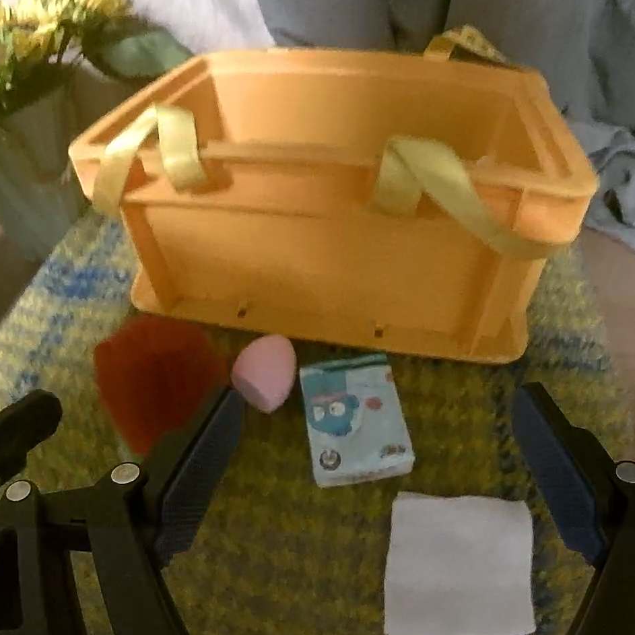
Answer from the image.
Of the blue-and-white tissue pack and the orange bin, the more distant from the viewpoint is the orange bin.
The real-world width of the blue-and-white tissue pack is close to 4.9 centimeters.
